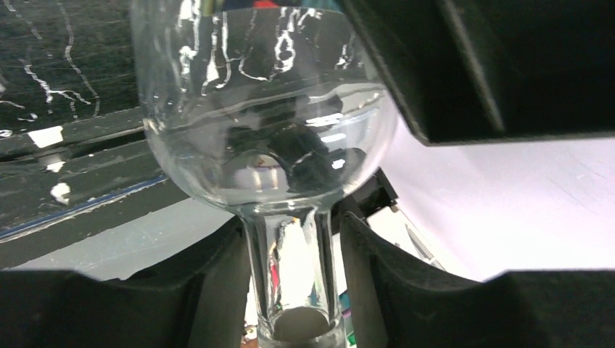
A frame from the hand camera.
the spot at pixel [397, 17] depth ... 3.0 inches
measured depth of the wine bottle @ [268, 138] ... 3.3 inches
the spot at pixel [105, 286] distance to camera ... 1.6 inches
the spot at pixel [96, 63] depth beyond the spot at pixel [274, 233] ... 3.6 inches
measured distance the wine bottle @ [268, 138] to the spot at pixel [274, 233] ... 1.3 inches
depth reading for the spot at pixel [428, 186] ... 23.4 inches
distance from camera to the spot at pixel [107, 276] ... 16.1 inches
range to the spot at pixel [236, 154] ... 3.4 inches
